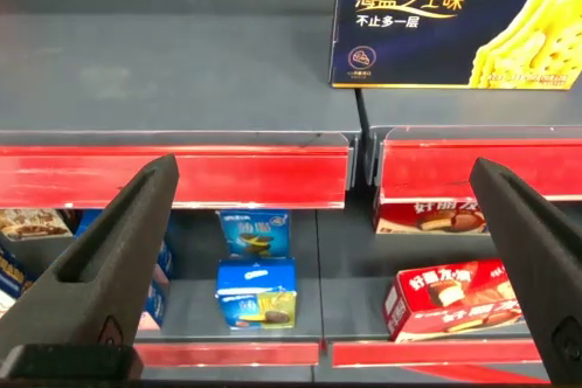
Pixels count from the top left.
> What's the z-distance of the dark-blue box at [256, 284] from the camera?
19.5 inches
> Can the hand, opened 3 inches, get around the dark-blue box at [256, 284]? Answer yes or no.
No
